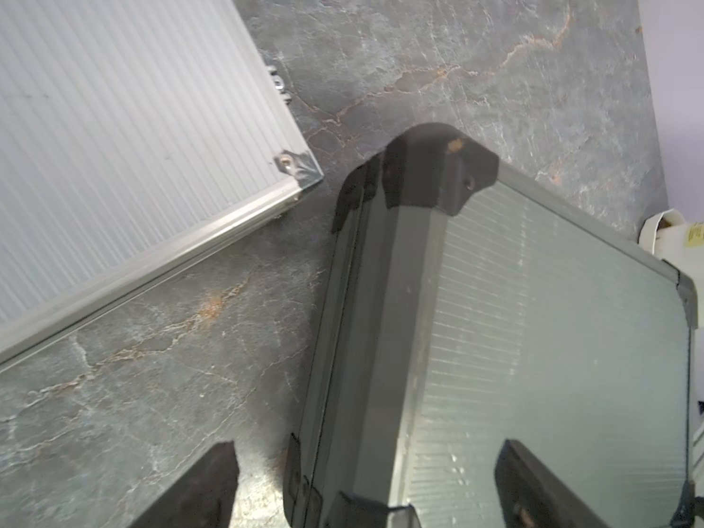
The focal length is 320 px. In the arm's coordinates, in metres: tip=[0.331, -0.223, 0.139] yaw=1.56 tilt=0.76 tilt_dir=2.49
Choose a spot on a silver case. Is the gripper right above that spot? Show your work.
Silver case: at (49, 147)
Spot straight below the gripper: (265, 386)
Error right in the image ~ -0.092 m
Error up in the image ~ 0.096 m
Image right, in the arm's axes = (cos(yaw), sin(yaw)) = (cos(1.56), sin(1.56)) = (0.011, 1.000)
Image up, in the arm's axes = (-sin(yaw), cos(yaw)) = (-1.000, 0.011)
Move = error right * image right + error up * image up = -0.092 * (0.011, 1.000) + 0.096 * (-1.000, 0.011) = (-0.097, -0.091) m
Target = tip + move = (0.331, -0.223) + (-0.097, -0.091) = (0.234, -0.314) m
Distance to move = sqrt((-0.097)**2 + (-0.091)**2) = 0.133 m
Lined up (within 0.02 m)? 0.133 >= 0.02, so no
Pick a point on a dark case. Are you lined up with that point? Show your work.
Dark case: at (541, 319)
Spot straight below the gripper: (265, 386)
Error right in the image ~ 0.126 m
Error up in the image ~ 0.038 m
Image right, in the arm's axes = (cos(yaw), sin(yaw)) = (cos(1.56), sin(1.56)) = (0.011, 1.000)
Image up, in the arm's axes = (-sin(yaw), cos(yaw)) = (-1.000, 0.011)
Move = error right * image right + error up * image up = 0.126 * (0.011, 1.000) + 0.038 * (-1.000, 0.011) = (-0.037, 0.126) m
Target = tip + move = (0.331, -0.223) + (-0.037, 0.126) = (0.294, -0.097) m
Distance to move = sqrt((-0.037)**2 + 0.126**2) = 0.131 m
Lined up (within 0.02 m)? 0.131 >= 0.02, so no
